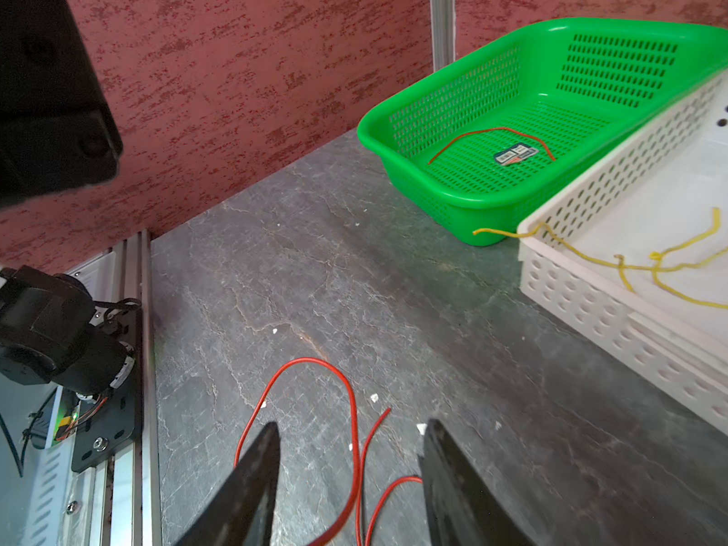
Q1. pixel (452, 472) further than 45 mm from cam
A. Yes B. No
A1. A.

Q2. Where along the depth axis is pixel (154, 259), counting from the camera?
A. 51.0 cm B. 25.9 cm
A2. A.

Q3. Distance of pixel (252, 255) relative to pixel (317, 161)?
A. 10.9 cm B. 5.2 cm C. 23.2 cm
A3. C.

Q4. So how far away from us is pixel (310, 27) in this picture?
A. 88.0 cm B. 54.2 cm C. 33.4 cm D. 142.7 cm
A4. B.

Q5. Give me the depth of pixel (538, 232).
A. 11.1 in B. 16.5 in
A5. A.

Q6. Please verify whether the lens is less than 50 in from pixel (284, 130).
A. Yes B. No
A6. A.

